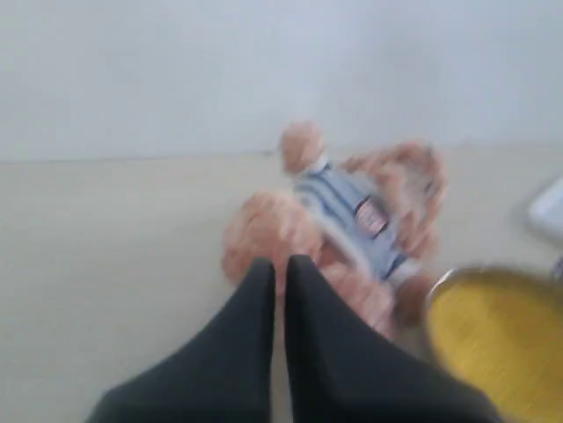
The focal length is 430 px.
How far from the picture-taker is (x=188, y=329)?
37.7 cm

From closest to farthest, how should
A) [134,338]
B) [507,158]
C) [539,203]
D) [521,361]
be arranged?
[521,361] → [134,338] → [539,203] → [507,158]

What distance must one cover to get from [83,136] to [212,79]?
0.21 m

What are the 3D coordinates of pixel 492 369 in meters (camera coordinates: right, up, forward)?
(0.150, -0.126, 0.310)

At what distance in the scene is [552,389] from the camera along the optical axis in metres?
0.29

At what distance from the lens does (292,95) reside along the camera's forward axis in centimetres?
64.7

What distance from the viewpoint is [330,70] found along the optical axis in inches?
24.93

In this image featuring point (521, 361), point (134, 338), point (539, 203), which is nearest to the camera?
point (521, 361)

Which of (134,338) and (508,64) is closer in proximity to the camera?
(134,338)

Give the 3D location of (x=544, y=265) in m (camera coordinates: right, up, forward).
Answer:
(0.277, -0.077, 0.458)

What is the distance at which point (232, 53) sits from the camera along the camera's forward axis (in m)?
0.61

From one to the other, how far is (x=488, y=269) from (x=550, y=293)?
4.6 cm

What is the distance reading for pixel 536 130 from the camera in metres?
0.70

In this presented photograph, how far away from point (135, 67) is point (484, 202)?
0.51 m

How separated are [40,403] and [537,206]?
1.867 ft

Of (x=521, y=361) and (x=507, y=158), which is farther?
(x=507, y=158)

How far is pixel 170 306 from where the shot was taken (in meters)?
0.40

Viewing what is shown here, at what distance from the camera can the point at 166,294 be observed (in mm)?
414

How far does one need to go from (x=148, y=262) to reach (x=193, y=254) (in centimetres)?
4.7

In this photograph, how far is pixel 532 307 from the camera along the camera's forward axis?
34.2 centimetres

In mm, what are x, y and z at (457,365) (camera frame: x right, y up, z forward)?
(126, -122, 309)

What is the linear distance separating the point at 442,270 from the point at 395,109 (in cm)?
30.2

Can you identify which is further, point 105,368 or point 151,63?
point 151,63
